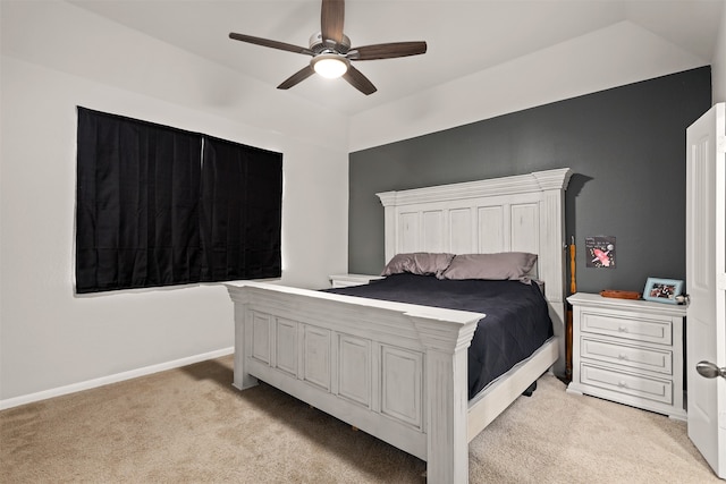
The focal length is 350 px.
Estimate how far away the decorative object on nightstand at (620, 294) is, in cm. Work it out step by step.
Endpoints: (599, 293), (641, 296)
Actual size: about 31.0 cm
Size in pixels = sqrt((641 - 599)^2 + (296 - 293)^2) = 42 px
Distance = focal length * actual size / size in pixels = 350 * 31.0 / 42 = 258.3 cm
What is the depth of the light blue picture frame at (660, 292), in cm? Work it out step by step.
Endpoints: (644, 288), (682, 292)
Actual size: about 27.5 cm
Size in pixels = sqrt((682 - 644)^2 + (292 - 288)^2) = 38 px
Distance = focal length * actual size / size in pixels = 350 * 27.5 / 38 = 253.3 cm
